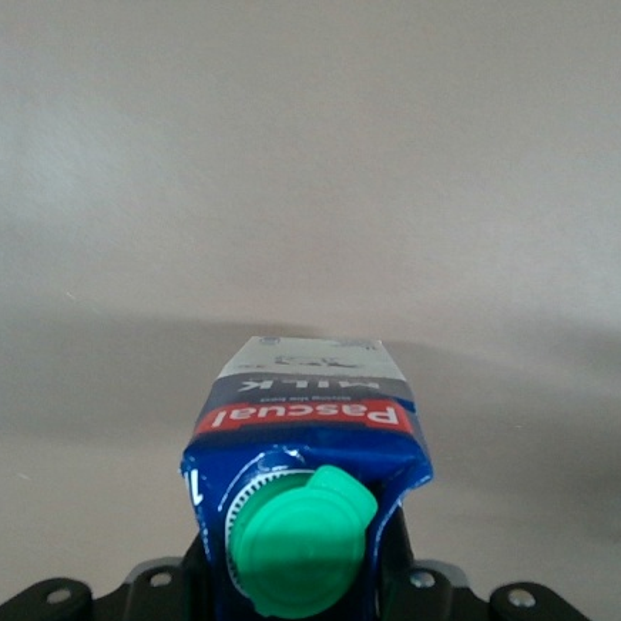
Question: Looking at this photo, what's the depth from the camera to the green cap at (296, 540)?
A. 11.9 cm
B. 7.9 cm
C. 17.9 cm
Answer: A

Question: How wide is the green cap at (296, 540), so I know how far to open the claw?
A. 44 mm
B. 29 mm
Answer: B

